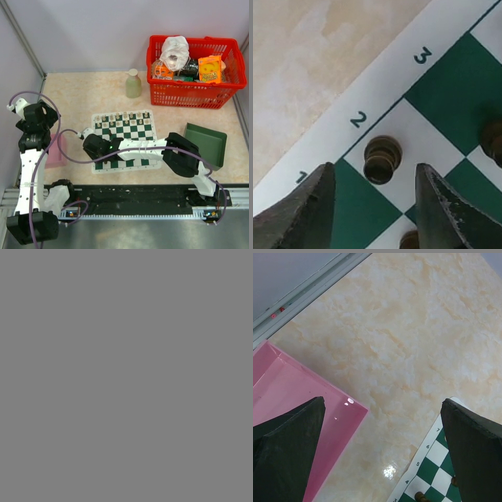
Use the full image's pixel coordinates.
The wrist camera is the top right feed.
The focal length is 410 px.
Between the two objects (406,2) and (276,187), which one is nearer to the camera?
(406,2)

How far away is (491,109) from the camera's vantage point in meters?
0.167

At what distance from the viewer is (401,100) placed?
0.170 meters

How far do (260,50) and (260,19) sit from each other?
13mm

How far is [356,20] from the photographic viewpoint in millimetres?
166

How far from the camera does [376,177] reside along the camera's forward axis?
152 mm

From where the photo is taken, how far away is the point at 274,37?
0.172 meters

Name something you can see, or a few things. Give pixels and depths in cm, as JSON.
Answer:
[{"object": "dark pawn", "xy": [383, 159], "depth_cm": 15.2}, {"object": "board", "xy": [391, 88], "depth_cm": 16.9}]

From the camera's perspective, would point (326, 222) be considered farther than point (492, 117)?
No

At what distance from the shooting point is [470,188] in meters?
0.175

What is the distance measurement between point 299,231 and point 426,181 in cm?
4.8

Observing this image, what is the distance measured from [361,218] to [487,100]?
0.246ft

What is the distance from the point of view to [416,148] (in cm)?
17.3

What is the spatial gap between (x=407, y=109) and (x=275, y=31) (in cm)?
6.4

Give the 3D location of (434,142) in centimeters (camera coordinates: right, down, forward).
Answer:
(2.4, 0.8, 17.2)

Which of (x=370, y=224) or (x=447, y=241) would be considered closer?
(x=447, y=241)

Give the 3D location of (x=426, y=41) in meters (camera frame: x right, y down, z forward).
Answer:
(0.020, -0.033, 0.164)

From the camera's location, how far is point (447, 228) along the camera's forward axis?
89 millimetres
